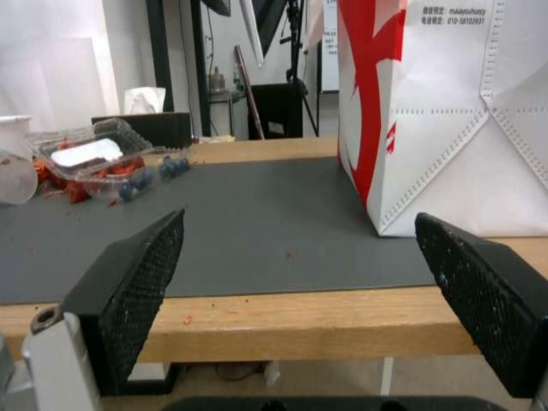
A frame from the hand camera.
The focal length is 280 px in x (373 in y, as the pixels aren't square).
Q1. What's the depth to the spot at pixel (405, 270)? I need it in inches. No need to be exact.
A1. 9

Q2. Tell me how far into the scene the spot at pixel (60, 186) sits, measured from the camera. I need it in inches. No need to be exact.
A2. 19

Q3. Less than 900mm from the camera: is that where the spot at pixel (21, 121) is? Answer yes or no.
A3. Yes

